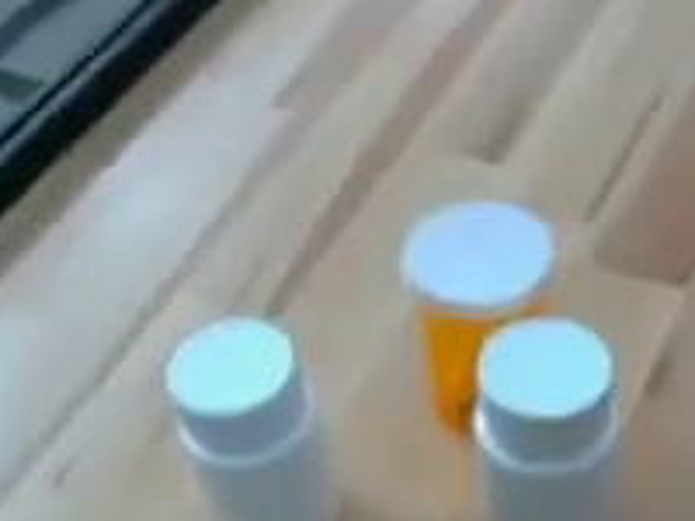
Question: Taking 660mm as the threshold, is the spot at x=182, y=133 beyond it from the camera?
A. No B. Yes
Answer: A. No

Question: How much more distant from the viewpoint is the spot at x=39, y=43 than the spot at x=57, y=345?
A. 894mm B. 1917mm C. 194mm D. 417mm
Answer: B. 1917mm

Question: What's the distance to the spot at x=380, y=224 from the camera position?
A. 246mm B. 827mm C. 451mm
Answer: C. 451mm

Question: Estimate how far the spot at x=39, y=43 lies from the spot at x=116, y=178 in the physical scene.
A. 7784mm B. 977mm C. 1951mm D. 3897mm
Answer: C. 1951mm

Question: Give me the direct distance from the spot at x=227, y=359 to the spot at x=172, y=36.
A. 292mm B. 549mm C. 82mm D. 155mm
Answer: A. 292mm

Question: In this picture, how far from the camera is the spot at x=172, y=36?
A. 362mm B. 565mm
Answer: B. 565mm

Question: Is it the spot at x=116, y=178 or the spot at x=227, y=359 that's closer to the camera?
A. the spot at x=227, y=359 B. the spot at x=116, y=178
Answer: A. the spot at x=227, y=359

